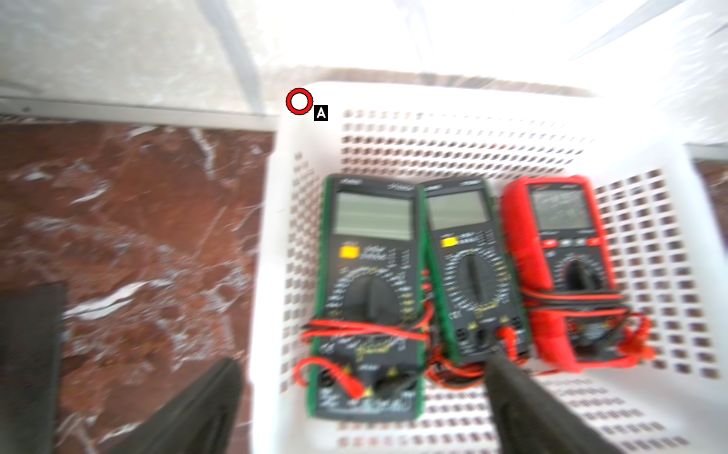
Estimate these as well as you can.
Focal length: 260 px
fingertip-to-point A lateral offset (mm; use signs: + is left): 49
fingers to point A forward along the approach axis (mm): 157
